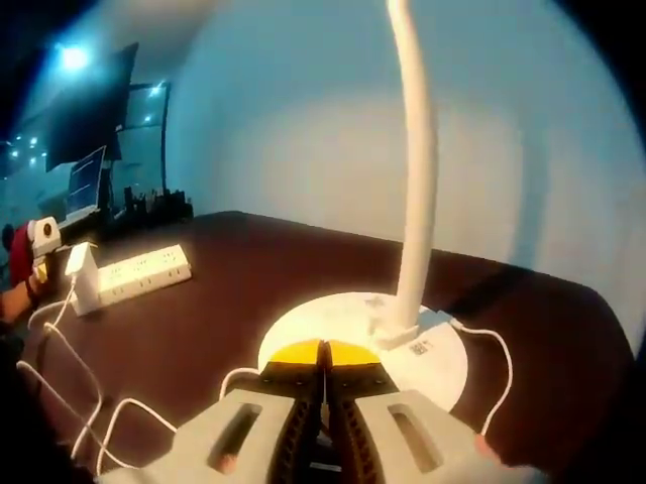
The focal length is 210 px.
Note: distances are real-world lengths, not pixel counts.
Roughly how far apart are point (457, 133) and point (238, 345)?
431 mm

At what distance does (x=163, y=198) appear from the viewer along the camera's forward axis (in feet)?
3.612

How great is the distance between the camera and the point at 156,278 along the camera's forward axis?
21.0cm

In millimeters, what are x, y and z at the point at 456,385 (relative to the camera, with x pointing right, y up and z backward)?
(79, -85, -89)

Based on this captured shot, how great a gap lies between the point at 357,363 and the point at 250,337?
0.108m

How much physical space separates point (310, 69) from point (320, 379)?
62.7 cm

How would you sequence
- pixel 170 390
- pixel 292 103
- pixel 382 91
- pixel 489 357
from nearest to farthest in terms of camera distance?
pixel 170 390
pixel 489 357
pixel 382 91
pixel 292 103

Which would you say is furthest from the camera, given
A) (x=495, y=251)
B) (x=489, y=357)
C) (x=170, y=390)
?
(x=495, y=251)

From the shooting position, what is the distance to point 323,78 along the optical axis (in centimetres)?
41.2

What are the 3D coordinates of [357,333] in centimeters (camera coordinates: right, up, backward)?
(2.4, -6.5, -14.6)

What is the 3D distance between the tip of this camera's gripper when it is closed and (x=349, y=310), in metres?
0.049

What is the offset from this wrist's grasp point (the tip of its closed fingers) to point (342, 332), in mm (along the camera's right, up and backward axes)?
(2, -9, -20)

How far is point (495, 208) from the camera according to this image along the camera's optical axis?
0.912 ft

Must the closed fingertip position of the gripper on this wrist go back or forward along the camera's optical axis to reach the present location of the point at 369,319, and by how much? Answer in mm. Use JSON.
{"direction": "forward", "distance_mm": 30}

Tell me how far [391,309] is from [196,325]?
0.587 feet

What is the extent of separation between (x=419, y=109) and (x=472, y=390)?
6.95 inches

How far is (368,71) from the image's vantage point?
341 mm

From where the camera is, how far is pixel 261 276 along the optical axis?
26.9 cm

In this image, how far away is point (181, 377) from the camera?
0.104 metres

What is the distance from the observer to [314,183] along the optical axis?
524 mm

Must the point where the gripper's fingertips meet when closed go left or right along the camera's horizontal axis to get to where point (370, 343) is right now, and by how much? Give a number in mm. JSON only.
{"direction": "right", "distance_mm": 20}

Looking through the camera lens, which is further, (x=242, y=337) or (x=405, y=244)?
(x=242, y=337)

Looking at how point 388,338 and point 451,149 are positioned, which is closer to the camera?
point 388,338

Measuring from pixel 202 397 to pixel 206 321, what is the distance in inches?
3.50

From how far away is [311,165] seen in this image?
20.23 inches

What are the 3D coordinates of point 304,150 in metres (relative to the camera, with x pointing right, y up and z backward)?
(-0.054, 0.243, -0.514)

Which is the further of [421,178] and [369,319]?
[369,319]
